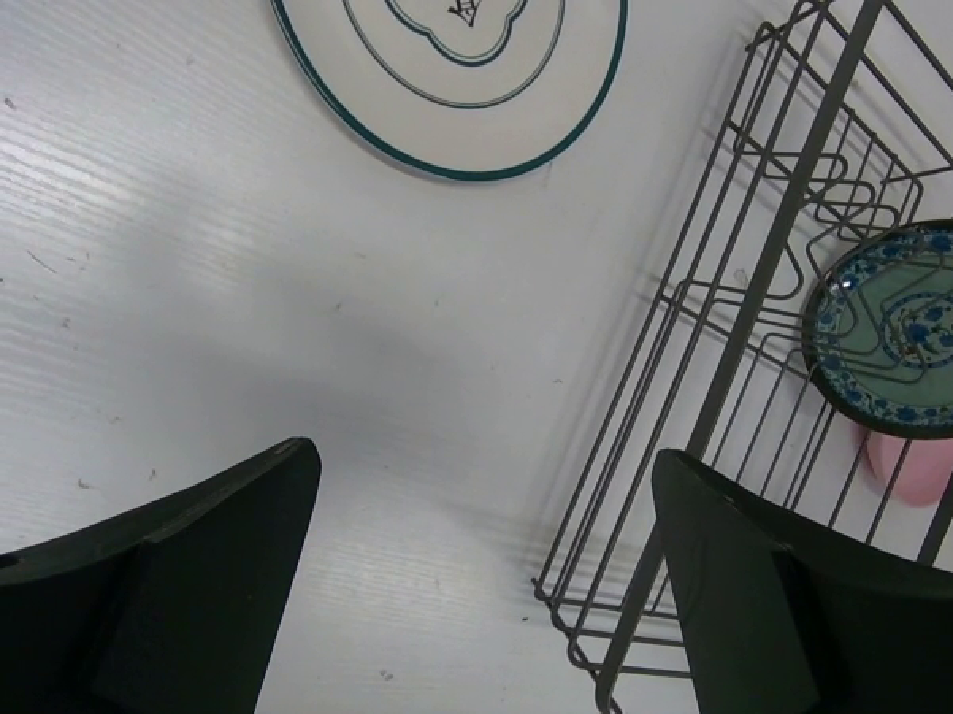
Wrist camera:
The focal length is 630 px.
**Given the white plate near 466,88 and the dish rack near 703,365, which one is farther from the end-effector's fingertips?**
The dish rack.

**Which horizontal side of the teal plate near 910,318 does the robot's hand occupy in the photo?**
Left.

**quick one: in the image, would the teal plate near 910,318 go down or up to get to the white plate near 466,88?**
Up.

